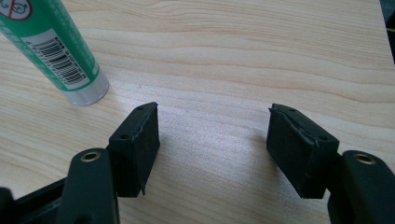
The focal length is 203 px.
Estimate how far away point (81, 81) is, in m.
0.105
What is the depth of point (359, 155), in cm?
6.2
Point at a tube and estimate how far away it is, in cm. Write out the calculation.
Position in the image: (56, 51)
Edges: (35, 65), (75, 24)
Size in the image = sqrt((75 - 35)**2 + (65 - 24)**2) = 57 px
Real size ~ 2.6 cm
Depth = focal length * real size / size in the image = 203 * 2.6 / 57 = 9.3 cm
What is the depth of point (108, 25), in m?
0.153
